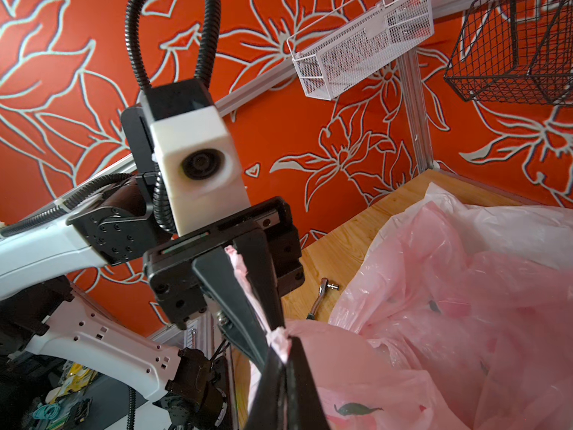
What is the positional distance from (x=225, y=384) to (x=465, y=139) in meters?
0.78

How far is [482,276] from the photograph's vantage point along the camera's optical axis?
0.42m

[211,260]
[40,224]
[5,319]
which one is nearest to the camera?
[211,260]

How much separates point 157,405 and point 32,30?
650 mm

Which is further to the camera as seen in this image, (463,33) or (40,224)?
(463,33)

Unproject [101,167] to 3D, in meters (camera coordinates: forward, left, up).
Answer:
(0.563, 0.413, 0.100)

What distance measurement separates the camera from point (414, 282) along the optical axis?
18.40 inches

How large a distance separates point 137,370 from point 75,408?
47.5 centimetres

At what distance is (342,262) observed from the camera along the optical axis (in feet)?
2.14

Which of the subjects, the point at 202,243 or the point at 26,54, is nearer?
the point at 202,243

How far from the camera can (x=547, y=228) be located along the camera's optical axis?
42.4cm

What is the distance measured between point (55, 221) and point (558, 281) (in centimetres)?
64.0

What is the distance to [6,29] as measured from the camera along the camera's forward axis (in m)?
0.44

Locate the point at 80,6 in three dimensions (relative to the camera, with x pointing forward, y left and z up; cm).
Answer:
(45.2, 37.7, 35.5)

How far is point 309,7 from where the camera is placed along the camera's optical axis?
0.56m

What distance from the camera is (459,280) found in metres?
0.44

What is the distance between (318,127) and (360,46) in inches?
9.02

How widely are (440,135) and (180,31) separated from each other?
695 mm

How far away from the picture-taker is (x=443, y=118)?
0.67 meters

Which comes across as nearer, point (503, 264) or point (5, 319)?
point (5, 319)

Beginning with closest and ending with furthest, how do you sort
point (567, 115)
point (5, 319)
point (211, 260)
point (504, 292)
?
point (211, 260), point (5, 319), point (504, 292), point (567, 115)

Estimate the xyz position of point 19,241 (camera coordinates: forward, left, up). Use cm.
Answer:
(27.0, 28.5, -2.6)

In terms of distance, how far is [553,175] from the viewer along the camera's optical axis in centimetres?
49.5
